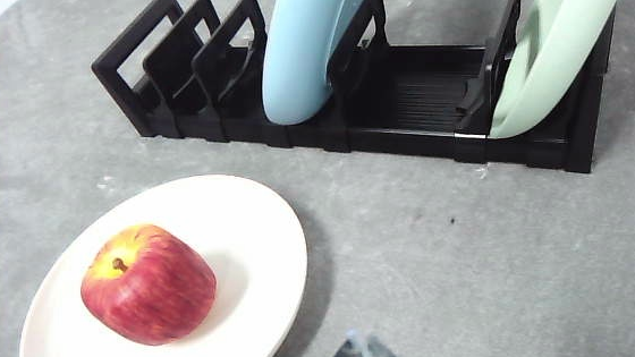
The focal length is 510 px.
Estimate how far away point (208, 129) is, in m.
0.455
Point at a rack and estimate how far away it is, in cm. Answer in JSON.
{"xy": [409, 100], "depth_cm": 42.5}
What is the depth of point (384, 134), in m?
0.388
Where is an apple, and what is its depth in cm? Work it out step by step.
Position in the image: (147, 283)
Edge pixels: (97, 252), (202, 322)
Size in the image = √((202 − 97)² + (322 − 252)²) = 126 px
Physical size ≈ 7.5 cm
Depth = focal length × physical size / size in the image = 510 × 7.5 / 126 = 30.4 cm
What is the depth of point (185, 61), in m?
0.468
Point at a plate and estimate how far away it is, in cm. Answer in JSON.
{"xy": [251, 243], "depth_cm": 36.8}
